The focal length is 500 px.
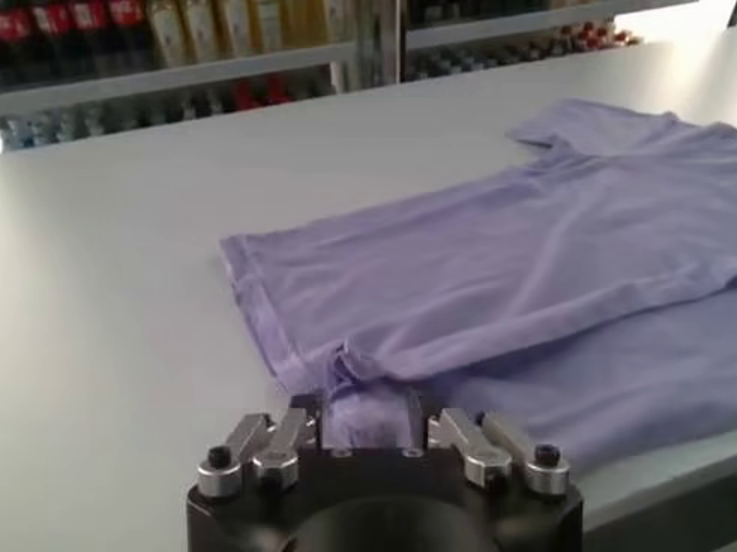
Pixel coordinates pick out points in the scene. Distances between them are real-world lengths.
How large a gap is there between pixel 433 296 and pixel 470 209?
5.14 inches

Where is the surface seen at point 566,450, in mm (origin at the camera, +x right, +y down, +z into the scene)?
(99, 88, 252)

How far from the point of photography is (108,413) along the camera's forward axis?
0.283m

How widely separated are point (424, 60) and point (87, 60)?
2.819 feet

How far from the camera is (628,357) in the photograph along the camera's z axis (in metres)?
0.305

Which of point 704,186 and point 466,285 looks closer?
point 466,285

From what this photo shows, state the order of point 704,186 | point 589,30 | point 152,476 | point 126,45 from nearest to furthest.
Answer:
point 152,476
point 704,186
point 126,45
point 589,30

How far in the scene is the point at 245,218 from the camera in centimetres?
45.0

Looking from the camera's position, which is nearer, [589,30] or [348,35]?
[348,35]

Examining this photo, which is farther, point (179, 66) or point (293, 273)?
point (179, 66)

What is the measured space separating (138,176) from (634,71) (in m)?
0.669

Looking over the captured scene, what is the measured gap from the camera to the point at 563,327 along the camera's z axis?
0.310m

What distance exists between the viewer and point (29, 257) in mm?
409

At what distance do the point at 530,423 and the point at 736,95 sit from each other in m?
0.593

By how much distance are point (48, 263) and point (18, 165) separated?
8.92 inches

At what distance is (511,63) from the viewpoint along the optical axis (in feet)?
4.654

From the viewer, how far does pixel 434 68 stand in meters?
1.383

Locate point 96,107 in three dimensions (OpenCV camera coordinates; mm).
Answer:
(-675, -419, 1187)

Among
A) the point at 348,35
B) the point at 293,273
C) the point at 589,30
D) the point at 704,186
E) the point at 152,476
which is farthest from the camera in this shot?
the point at 589,30

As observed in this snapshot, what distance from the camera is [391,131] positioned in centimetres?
58.4

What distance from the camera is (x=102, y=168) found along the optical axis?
53.3 cm

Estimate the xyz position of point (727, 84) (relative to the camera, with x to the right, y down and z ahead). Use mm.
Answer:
(458, -245, 665)

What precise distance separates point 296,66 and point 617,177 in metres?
0.845
